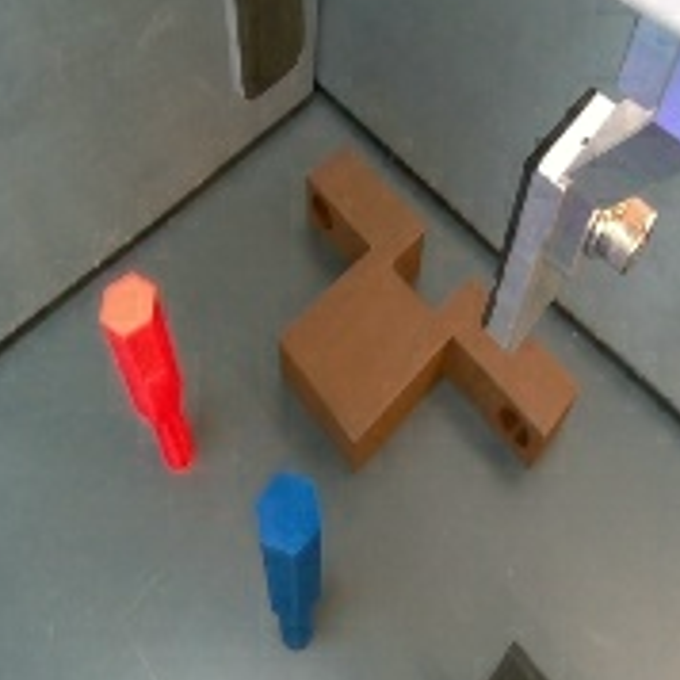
Question: Where in the image do you see the blue peg, and how far from the camera (in centimeters)?
Answer: (292,559), 19.3 centimeters

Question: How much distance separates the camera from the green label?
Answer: I can't answer that: there isn't a green label in the photo.

Question: Find the red peg. Give the pixel, then the depth in centimeters.
Answer: (150,368), 24.7 centimeters

